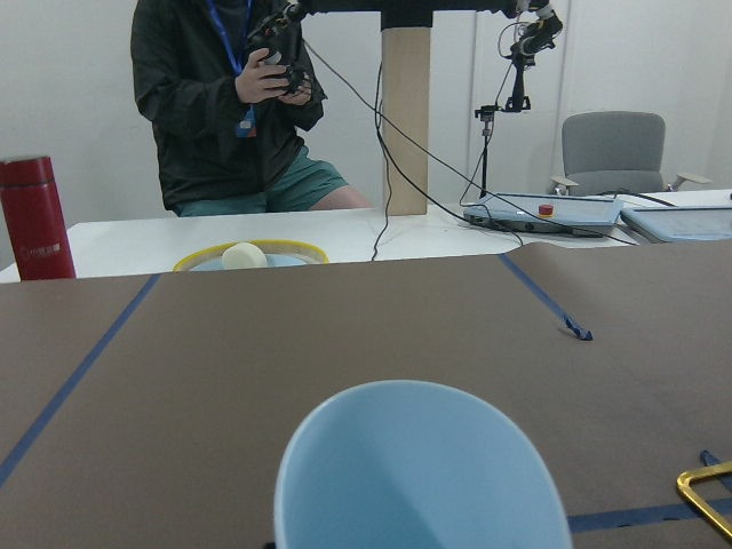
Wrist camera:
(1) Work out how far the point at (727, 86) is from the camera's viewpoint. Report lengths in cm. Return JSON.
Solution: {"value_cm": 248.5}
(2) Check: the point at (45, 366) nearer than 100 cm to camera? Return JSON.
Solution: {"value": true}
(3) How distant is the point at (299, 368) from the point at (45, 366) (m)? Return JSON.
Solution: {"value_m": 0.208}
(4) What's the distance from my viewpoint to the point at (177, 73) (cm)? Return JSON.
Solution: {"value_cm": 138.6}
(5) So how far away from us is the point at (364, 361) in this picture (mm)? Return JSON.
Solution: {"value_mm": 413}
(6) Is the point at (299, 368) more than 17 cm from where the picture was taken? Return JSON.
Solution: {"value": true}
